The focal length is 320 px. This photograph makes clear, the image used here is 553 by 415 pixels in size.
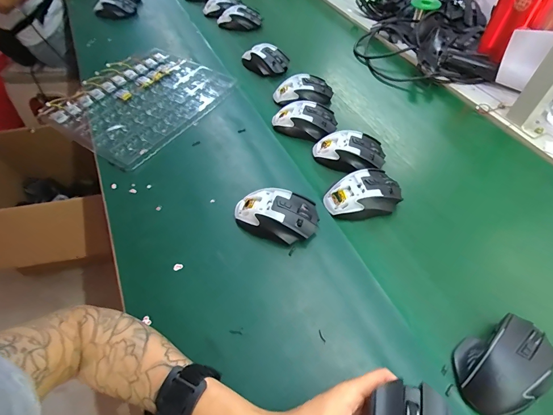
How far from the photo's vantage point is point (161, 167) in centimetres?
52.5

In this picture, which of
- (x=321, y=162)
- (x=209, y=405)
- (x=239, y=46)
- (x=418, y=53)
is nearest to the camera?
(x=209, y=405)

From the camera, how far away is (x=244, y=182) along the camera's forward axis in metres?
0.51

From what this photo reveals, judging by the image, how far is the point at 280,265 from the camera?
0.42 m

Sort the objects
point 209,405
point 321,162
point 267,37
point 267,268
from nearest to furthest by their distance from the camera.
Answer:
point 209,405
point 267,268
point 321,162
point 267,37

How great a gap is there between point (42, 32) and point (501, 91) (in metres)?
1.44

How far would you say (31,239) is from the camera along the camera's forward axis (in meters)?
1.07

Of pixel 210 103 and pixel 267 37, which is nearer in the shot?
pixel 210 103

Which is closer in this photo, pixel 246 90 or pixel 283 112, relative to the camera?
pixel 283 112

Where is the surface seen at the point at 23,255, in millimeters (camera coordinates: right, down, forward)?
(-896, 170, 1121)

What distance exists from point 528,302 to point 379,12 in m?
0.84

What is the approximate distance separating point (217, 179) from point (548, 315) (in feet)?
2.64

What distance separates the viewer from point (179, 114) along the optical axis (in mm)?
609

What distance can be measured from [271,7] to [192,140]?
985 mm

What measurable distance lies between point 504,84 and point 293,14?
78.1cm

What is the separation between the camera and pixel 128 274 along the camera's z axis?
1.316 ft

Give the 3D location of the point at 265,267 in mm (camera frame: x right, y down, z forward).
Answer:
(-15, 80, 420)

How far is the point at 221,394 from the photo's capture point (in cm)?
27.0

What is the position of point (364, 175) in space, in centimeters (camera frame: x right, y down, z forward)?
(13.2, -4.8, 47.4)

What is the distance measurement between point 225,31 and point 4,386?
86.9 centimetres

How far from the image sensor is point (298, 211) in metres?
0.43

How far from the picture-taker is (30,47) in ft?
3.90

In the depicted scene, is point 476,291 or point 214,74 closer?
point 214,74
